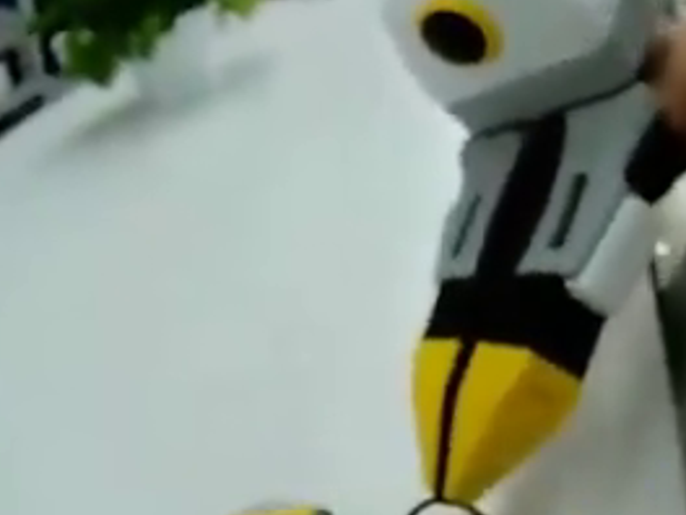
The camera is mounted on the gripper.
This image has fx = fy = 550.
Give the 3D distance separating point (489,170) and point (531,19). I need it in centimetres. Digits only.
6.2
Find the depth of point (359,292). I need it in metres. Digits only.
0.310
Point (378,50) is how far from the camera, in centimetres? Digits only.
79.0
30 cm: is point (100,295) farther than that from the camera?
Yes
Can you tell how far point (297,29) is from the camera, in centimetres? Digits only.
109.5
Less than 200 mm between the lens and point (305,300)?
No
